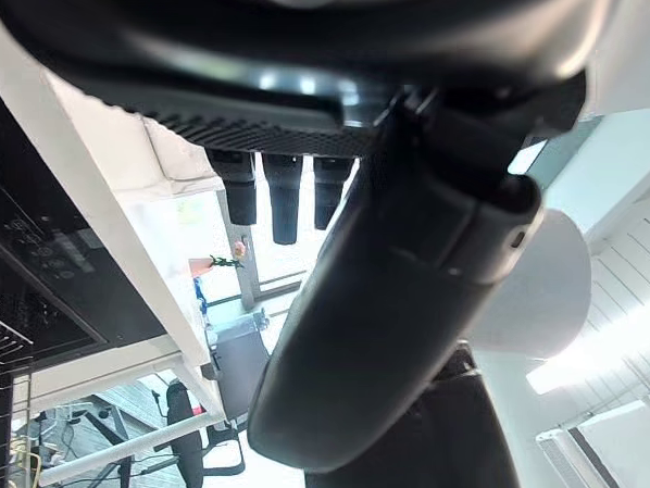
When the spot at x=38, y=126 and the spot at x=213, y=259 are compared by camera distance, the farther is the spot at x=213, y=259.
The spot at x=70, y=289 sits 0.542 metres from the camera.
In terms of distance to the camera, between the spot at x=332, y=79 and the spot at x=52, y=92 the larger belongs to the spot at x=52, y=92.
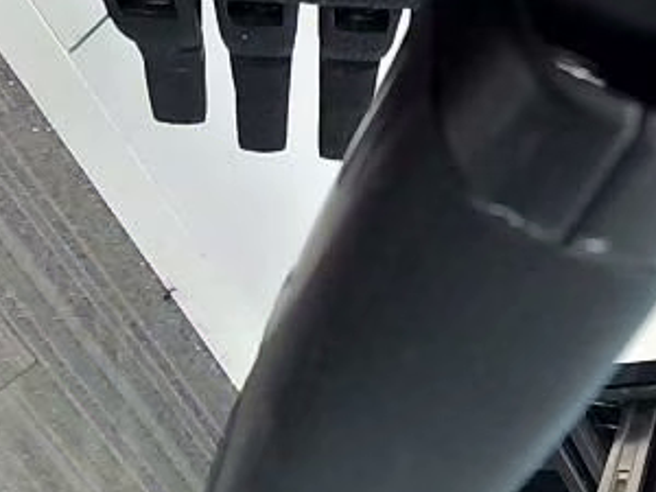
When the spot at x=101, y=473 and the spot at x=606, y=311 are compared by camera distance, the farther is the spot at x=101, y=473.
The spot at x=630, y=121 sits 0.051 metres from the camera.
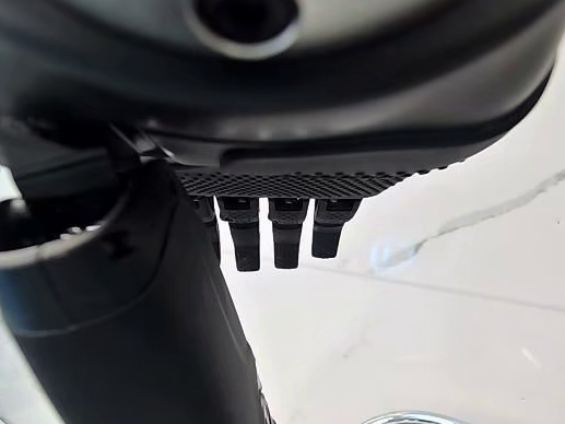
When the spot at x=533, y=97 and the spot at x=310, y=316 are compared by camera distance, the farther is the spot at x=310, y=316.
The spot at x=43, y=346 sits 0.048 metres from the camera.
